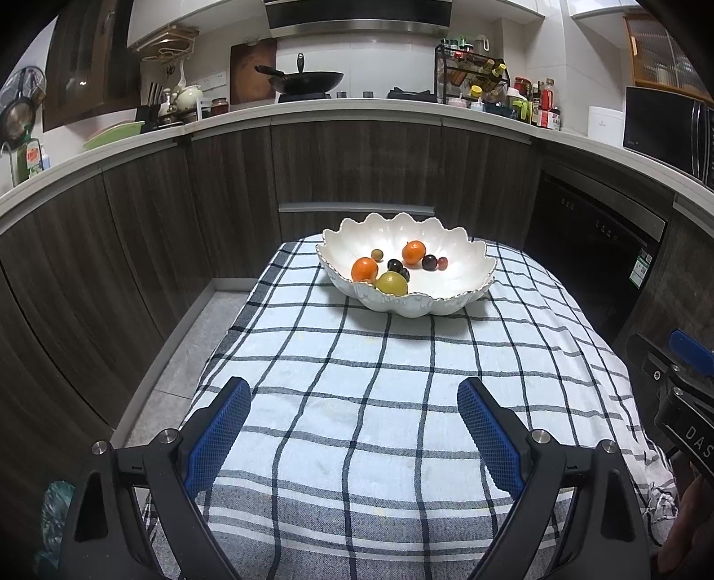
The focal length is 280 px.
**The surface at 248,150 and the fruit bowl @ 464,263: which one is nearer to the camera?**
The fruit bowl @ 464,263.

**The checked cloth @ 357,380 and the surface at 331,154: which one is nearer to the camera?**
The checked cloth @ 357,380.

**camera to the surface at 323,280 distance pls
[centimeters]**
45.7 cm.

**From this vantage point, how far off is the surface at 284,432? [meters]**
0.235 m.

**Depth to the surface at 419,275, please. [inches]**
18.4 in.

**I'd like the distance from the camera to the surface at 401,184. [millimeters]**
926 mm.

